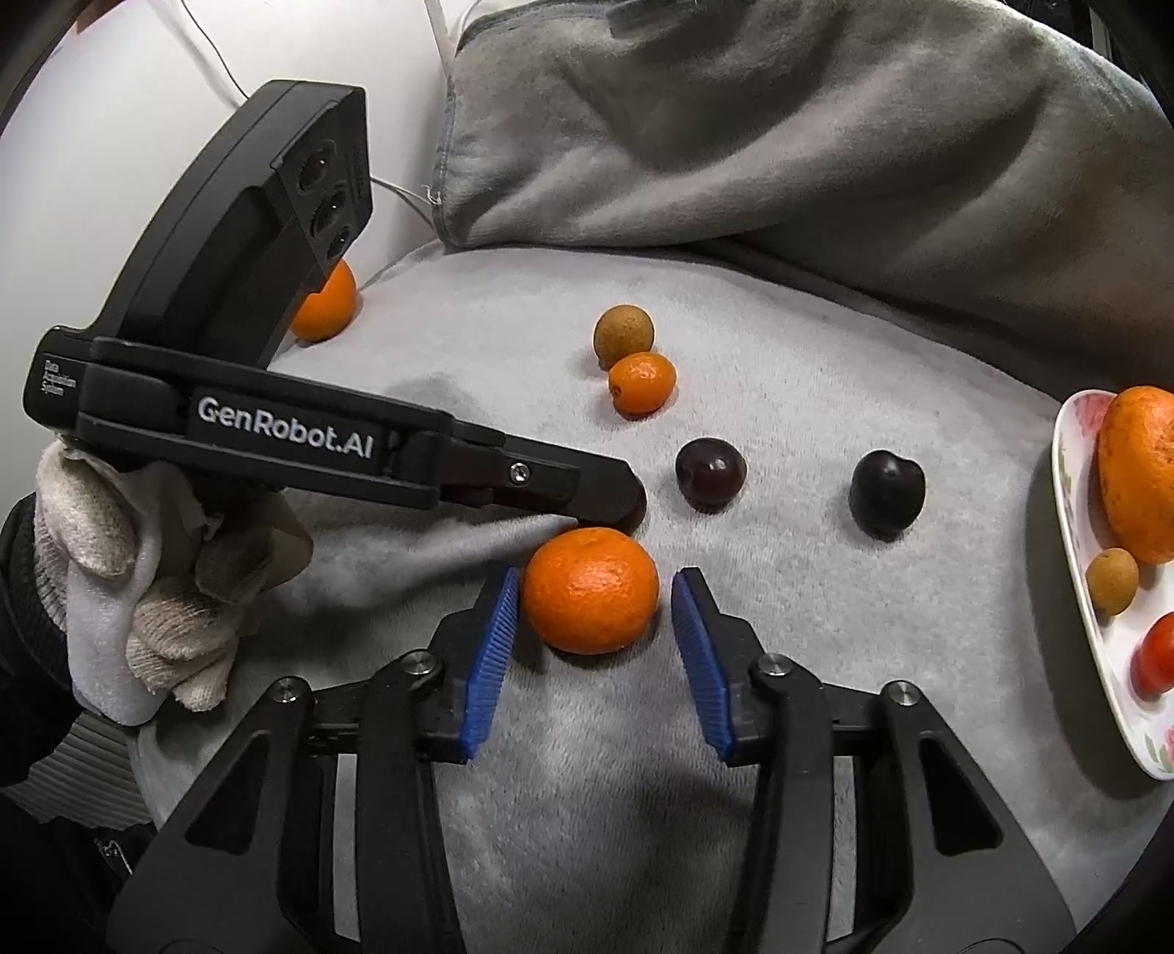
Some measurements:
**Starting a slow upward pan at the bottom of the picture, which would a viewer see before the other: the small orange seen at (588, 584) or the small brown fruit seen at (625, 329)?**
The small orange

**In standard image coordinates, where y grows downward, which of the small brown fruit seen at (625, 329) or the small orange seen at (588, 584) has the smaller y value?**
The small brown fruit

